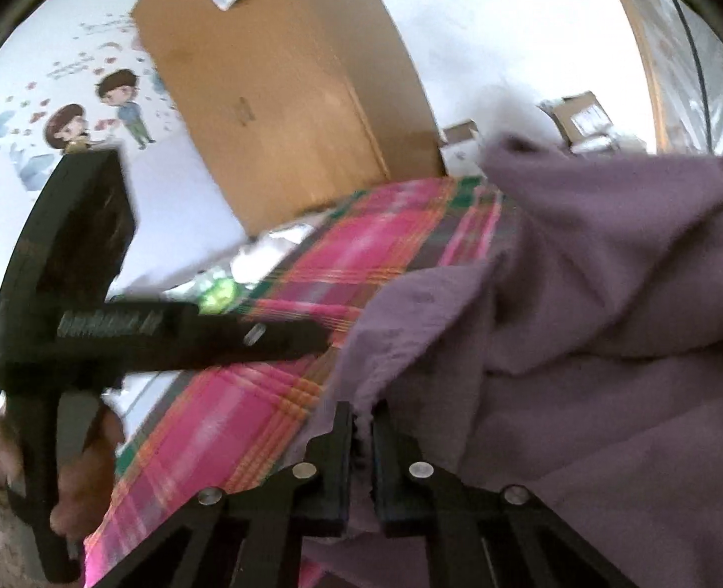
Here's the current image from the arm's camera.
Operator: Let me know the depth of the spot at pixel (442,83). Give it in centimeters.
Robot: 103.1 cm
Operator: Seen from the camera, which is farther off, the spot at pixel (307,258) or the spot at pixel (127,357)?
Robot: the spot at pixel (307,258)
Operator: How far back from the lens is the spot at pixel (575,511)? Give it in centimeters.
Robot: 8.5 cm
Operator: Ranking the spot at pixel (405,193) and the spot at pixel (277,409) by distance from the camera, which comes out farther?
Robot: the spot at pixel (405,193)
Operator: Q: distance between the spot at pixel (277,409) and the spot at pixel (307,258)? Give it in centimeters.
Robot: 24.0 cm
